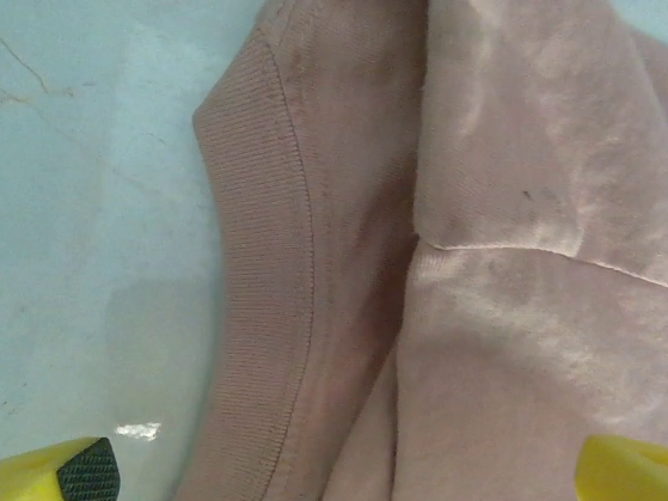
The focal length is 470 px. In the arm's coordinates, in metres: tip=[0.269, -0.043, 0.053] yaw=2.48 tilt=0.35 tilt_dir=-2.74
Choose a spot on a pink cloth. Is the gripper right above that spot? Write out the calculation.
Pink cloth: pixel (417, 376)
Spot straight below the gripper: (324, 400)
Offset right in the image ≈ 0.021 m
Offset up in the image ≈ 0.009 m
Image right, in the arm's axes = (cos(yaw), sin(yaw)) = (cos(2.48), sin(2.48)) = (-0.789, 0.614)
Image up, in the arm's axes = (-sin(yaw), cos(yaw)) = (-0.614, -0.789)
Move = offset right × image right + offset up × image up = 0.021 × (-0.789, 0.614) + 0.009 × (-0.614, -0.789) = (-0.022, 0.006) m
New position = tip + move = (0.269, -0.043) + (-0.022, 0.006) = (0.247, -0.037) m
Distance to move = √((-0.022)² + 0.006²) = 0.023 m
Lined up (within 0.02 m)? 0.023 ≥ 0.02, so no
